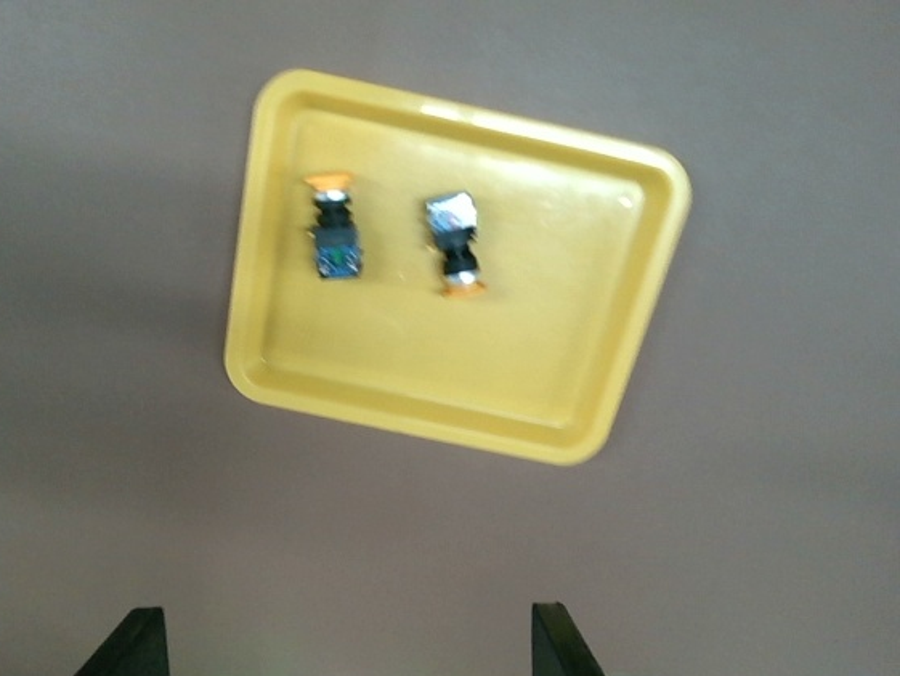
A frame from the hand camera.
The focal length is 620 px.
- the yellow tray at pixel (276, 376) left/right from fingers: left: 3.4 in
- depth at the yellow tray at pixel (276, 376): 21.6 in
